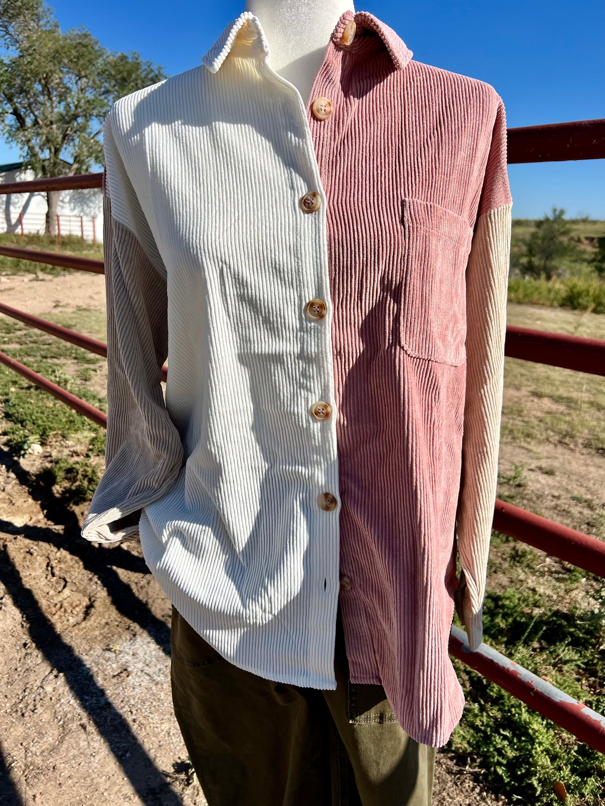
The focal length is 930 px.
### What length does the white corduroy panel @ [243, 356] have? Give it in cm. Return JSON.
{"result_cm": 66.8}

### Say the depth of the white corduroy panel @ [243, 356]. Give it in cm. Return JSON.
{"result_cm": 96.9}

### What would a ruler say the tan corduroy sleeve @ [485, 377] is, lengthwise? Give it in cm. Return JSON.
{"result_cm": 58.9}

